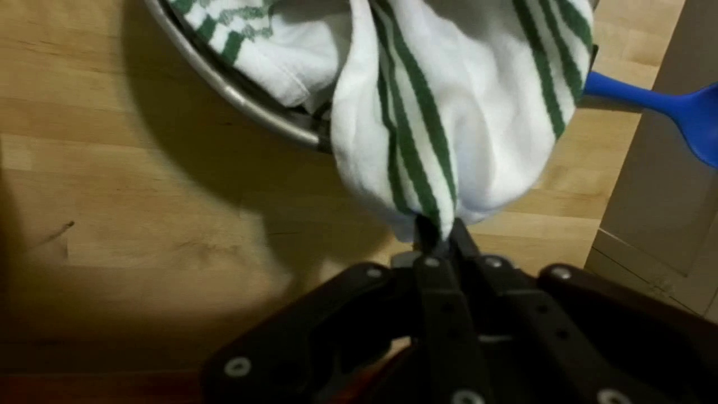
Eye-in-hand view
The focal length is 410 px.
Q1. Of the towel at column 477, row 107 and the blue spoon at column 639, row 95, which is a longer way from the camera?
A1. The blue spoon.

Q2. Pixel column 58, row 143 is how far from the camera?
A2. 0.273 m.

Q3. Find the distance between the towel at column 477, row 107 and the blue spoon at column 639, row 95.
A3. 0.242 m.

